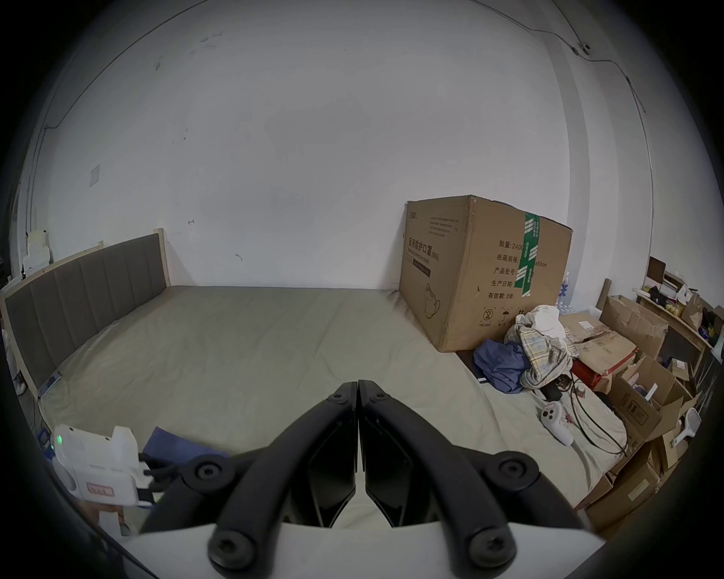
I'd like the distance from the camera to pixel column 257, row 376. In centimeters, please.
Roughly 50 centimeters.

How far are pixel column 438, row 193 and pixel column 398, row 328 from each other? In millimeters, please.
It comes to 787 millimeters.

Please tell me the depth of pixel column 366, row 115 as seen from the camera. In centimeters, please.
89 centimeters.

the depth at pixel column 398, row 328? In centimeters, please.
That's 80 centimeters.

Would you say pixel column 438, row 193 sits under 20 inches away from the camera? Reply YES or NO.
NO

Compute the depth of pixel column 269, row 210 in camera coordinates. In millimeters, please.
The depth is 1025 millimeters.

